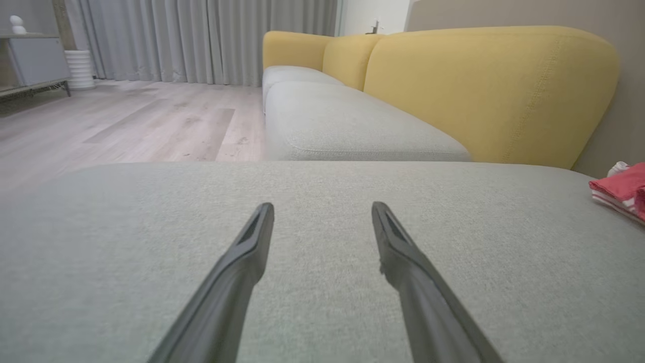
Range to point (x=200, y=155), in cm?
approximately 126.1 centimeters
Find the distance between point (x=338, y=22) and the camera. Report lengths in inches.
approximately 116.6 inches
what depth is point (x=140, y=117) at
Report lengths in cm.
approximately 170.7 centimeters
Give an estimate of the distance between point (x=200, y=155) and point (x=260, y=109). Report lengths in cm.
approximately 111.3 centimeters
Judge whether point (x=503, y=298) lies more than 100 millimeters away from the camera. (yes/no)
yes
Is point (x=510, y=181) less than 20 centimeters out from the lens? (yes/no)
no
